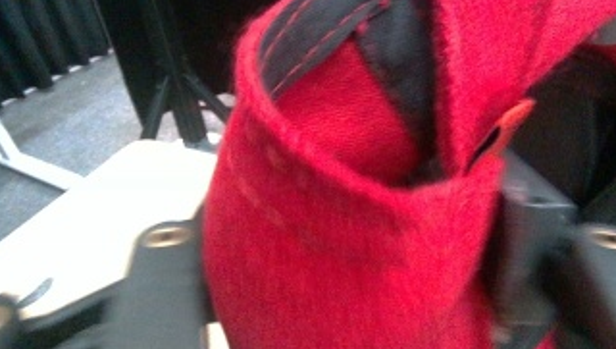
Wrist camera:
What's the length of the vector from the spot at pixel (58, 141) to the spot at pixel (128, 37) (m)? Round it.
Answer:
~0.68 m
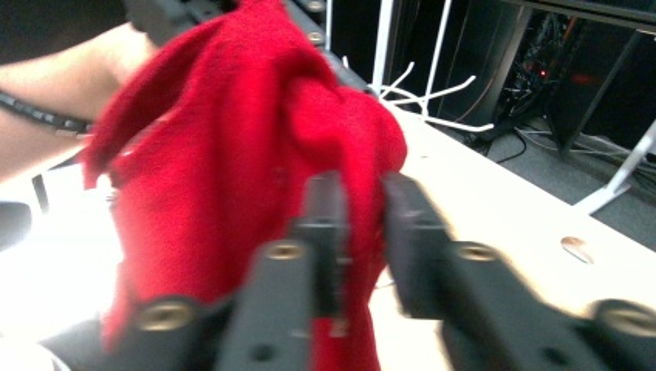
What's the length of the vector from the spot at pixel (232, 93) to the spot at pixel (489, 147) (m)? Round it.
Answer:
~1.98 m
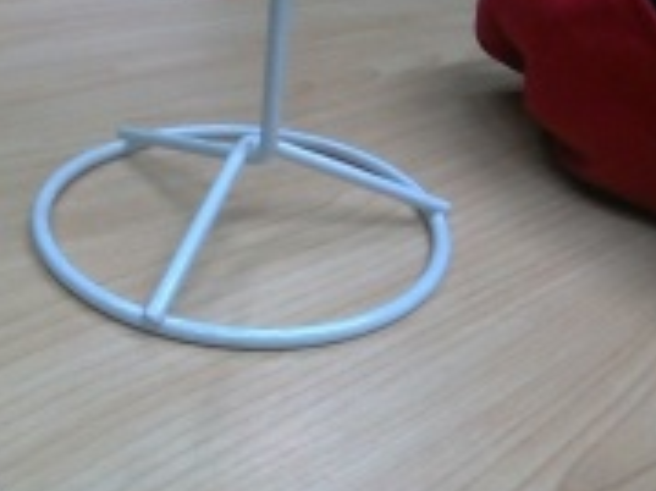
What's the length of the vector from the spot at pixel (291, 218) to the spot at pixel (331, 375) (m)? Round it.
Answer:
~0.08 m
